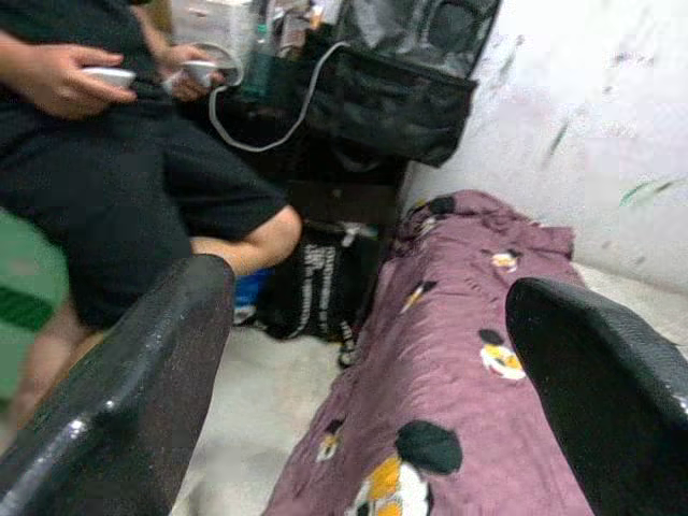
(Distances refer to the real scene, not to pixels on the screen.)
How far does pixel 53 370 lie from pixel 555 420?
2.672ft

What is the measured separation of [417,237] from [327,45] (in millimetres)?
580

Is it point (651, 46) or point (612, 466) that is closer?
point (612, 466)

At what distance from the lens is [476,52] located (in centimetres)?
121.2

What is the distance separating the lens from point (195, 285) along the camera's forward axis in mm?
79

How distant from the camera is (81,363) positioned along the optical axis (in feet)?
0.199

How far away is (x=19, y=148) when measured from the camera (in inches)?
22.98

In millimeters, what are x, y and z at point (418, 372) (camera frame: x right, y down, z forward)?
(117, 184, 711)

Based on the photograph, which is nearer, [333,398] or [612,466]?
[612,466]

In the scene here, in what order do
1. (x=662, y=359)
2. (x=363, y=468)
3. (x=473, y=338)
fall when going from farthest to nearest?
1. (x=473, y=338)
2. (x=363, y=468)
3. (x=662, y=359)

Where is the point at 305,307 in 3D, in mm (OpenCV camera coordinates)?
(-115, 138, 1238)

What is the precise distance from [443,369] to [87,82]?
2.153ft

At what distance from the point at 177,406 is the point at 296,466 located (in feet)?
3.079

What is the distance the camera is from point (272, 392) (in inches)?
43.19

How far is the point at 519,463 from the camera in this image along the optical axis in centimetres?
56.3

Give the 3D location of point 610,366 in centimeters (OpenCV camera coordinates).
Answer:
(4.0, 1.6, 6.7)

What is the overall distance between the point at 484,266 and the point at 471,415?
516mm

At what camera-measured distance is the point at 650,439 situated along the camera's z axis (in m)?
0.059

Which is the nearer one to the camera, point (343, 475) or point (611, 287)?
point (343, 475)

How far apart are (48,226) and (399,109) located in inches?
27.69

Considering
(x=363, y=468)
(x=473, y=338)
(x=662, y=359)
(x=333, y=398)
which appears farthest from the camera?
(x=333, y=398)

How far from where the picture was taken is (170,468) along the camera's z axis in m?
0.070

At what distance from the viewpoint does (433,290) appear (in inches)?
37.41
